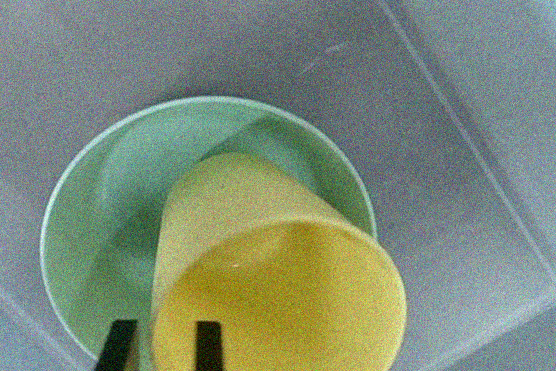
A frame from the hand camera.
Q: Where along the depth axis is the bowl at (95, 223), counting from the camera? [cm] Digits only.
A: 24.2
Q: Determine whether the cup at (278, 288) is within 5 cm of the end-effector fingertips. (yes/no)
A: no
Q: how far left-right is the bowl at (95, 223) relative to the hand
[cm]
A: left: 3.5
